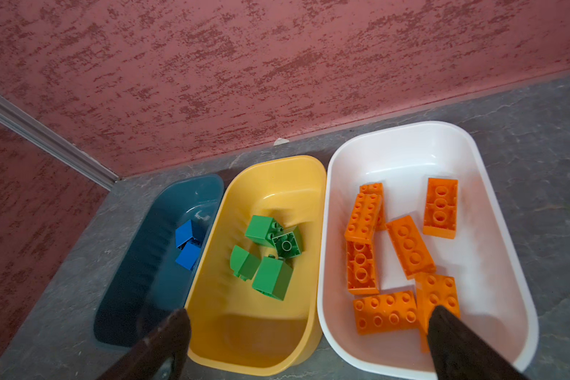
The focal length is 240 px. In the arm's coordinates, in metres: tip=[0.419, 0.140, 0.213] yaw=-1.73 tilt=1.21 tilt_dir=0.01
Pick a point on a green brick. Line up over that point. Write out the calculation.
Green brick: pixel (275, 272)
Going straight down, the gripper lands at: (373, 364)
Gap right in the picture ≈ -0.109 m
Gap up in the picture ≈ 0.096 m
Picture right, in the arm's axes = (cos(yaw), sin(yaw)) = (cos(-1.73), sin(-1.73)) = (-0.159, -0.987)
Picture up, in the arm's axes = (-sin(yaw), cos(yaw)) = (0.987, -0.159)
Move = gap right · picture right + gap up · picture up = -0.109 · (-0.159, -0.987) + 0.096 · (0.987, -0.159) = (0.112, 0.092) m
Goal = tip + move = (0.419, 0.140) + (0.112, 0.092) = (0.531, 0.232) m
Distance to move = √(0.112² + 0.092²) = 0.145 m
Lined up before the move (within 0.02 m)? 0.145 ≥ 0.02, so no
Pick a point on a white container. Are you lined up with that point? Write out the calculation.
White container: pixel (398, 156)
Going straight down, the gripper lands at: (373, 364)
Gap right in the picture ≈ 0.069 m
Gap up in the picture ≈ 0.222 m
Picture right, in the arm's axes = (cos(yaw), sin(yaw)) = (cos(-1.73), sin(-1.73)) = (-0.159, -0.987)
Picture up, in the arm's axes = (-sin(yaw), cos(yaw)) = (0.987, -0.159)
Move = gap right · picture right + gap up · picture up = 0.069 · (-0.159, -0.987) + 0.222 · (0.987, -0.159) = (0.208, -0.103) m
Goal = tip + move = (0.419, 0.140) + (0.208, -0.103) = (0.627, 0.037) m
Distance to move = √(0.208² + (-0.103)²) = 0.232 m
Lined up (within 0.02 m)? 0.232 ≥ 0.02, so no
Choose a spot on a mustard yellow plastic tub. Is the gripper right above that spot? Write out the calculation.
Mustard yellow plastic tub: pixel (255, 334)
Going straight down, the gripper lands at: (373, 364)
Gap right in the picture ≈ -0.149 m
Gap up in the picture ≈ 0.042 m
Picture right, in the arm's axes = (cos(yaw), sin(yaw)) = (cos(-1.73), sin(-1.73)) = (-0.159, -0.987)
Picture up, in the arm's axes = (-sin(yaw), cos(yaw)) = (0.987, -0.159)
Move = gap right · picture right + gap up · picture up = -0.149 · (-0.159, -0.987) + 0.042 · (0.987, -0.159) = (0.065, 0.140) m
Goal = tip + move = (0.419, 0.140) + (0.065, 0.140) = (0.484, 0.280) m
Distance to move = √(0.065² + 0.140²) = 0.154 m
Lined up (within 0.02 m)? 0.154 ≥ 0.02, so no
